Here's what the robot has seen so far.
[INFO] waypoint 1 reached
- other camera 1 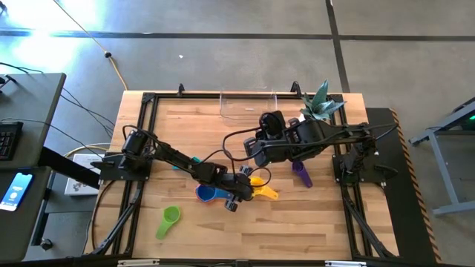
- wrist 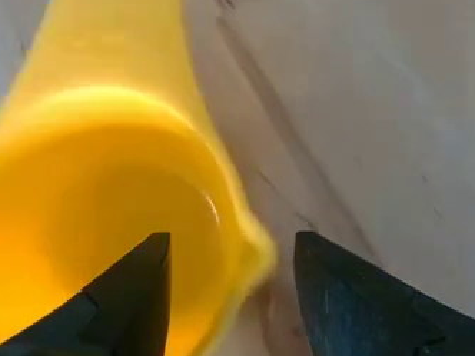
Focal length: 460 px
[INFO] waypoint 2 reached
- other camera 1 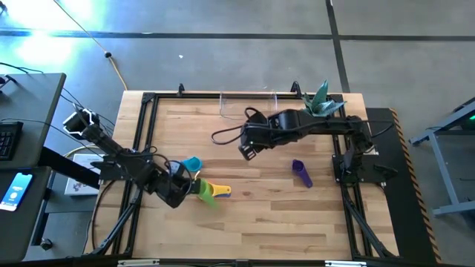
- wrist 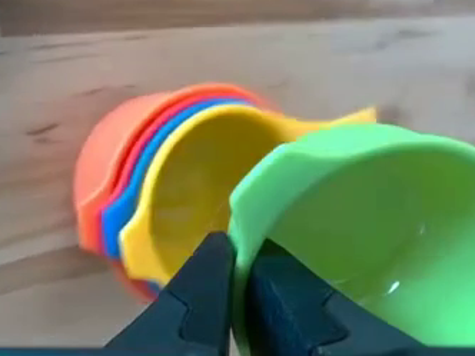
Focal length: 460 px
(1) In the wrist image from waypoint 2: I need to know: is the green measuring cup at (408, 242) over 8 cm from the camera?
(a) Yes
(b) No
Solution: a
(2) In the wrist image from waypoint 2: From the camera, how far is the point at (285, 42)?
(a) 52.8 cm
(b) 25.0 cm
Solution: b
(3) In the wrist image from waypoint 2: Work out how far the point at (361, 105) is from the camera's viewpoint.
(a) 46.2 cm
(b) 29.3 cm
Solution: b
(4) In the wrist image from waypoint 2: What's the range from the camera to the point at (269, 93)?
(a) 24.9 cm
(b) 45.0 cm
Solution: a
